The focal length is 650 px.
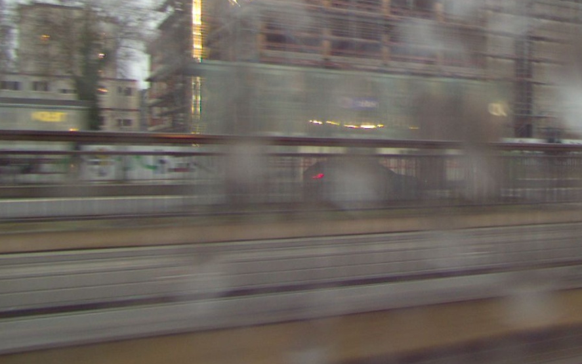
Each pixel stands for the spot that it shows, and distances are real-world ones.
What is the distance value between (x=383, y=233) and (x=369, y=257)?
1.47 feet

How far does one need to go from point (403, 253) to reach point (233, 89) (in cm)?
396

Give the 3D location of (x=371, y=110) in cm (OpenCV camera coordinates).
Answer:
(168, -143, 1336)

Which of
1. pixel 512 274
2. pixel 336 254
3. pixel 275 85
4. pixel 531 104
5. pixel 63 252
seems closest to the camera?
pixel 63 252

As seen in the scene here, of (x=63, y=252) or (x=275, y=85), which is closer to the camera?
(x=63, y=252)

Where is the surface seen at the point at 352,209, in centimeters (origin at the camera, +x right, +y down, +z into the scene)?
(115, 49, 1180)

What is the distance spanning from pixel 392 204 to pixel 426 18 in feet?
139

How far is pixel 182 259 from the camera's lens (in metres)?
9.35

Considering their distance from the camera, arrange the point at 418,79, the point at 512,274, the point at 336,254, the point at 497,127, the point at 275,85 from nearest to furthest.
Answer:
the point at 336,254
the point at 512,274
the point at 275,85
the point at 418,79
the point at 497,127

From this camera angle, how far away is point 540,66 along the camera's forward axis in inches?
2328

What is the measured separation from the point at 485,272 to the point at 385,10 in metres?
44.2

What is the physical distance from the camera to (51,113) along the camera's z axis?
23729 mm

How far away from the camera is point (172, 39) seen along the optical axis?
2768 inches

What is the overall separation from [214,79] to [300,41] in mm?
38824

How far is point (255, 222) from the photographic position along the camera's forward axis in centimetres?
983

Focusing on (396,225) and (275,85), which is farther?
(275,85)

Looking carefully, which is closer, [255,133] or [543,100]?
[255,133]

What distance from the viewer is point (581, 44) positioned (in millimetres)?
60657

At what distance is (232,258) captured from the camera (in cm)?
970

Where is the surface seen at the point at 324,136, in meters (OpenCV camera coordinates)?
(0.72, -0.91, 13.39)

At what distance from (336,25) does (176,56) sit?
2743 centimetres

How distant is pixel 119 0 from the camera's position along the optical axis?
82.2 feet

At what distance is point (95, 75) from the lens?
146 ft
